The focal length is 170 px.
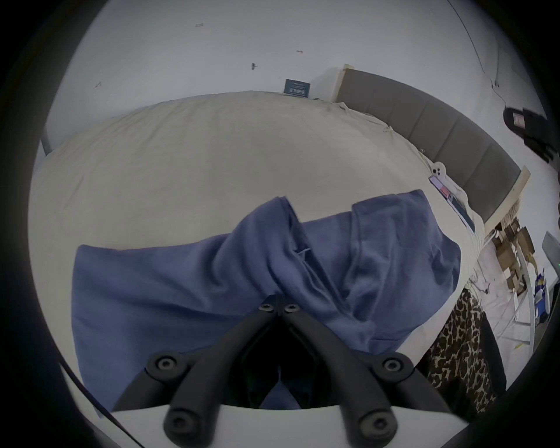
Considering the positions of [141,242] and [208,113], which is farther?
[208,113]

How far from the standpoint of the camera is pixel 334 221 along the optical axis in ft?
0.588

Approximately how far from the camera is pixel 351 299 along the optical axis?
0.124 meters

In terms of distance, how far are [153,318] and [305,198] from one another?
0.206m

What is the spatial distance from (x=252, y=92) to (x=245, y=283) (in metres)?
0.985

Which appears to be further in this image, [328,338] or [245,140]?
[245,140]

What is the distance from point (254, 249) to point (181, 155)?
0.694 feet

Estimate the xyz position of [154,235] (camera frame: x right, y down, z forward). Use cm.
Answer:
(-12.6, 1.1, 13.3)

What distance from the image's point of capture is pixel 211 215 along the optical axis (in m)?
0.163

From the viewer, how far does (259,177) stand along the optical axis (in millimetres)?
216

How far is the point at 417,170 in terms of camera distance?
0.392 m

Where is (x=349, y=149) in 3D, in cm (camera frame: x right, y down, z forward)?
(16.3, -17.9, 34.5)

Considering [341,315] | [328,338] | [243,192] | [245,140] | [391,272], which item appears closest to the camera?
[328,338]

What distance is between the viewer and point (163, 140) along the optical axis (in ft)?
0.813

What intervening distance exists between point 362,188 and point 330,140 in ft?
0.590

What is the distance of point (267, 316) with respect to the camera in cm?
8.1

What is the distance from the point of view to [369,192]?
250 millimetres

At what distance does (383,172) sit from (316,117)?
0.317m

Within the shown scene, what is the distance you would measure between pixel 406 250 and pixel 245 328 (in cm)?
18.0

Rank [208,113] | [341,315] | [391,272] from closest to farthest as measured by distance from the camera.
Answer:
[341,315] < [391,272] < [208,113]

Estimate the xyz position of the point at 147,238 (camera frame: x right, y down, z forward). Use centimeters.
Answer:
(-13.2, 1.4, 12.9)

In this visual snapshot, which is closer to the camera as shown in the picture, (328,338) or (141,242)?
(328,338)

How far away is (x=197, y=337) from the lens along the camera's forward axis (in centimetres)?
9.1
